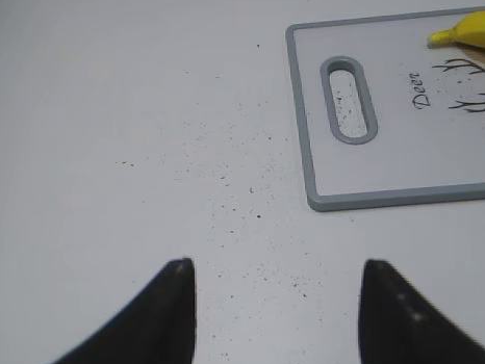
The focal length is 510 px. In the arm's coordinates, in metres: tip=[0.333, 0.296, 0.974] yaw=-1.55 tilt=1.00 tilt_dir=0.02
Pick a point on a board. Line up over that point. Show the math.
Board: at (401, 161)
Going straight down, the gripper lands: below the image
Gap right in the image ≈ 0.099 m
Gap up in the image ≈ 0.197 m
Image right, in the arm's axes = (cos(yaw), sin(yaw)) = (cos(-1.55), sin(-1.55)) = (0.021, -1.000)
Image up, in the arm's axes = (-sin(yaw), cos(yaw)) = (1.000, 0.021)
Move = gap right · image right + gap up · image up = 0.099 · (0.021, -1.000) + 0.197 · (1.000, 0.021) = (0.199, -0.095) m
Target = tip + move = (0.333, 0.296) + (0.199, -0.095) = (0.532, 0.201) m
Distance to move = √(0.199² + (-0.095)²) = 0.221 m
Lined up to begin with (within 0.02 m)? 0.221 ≥ 0.02, so no
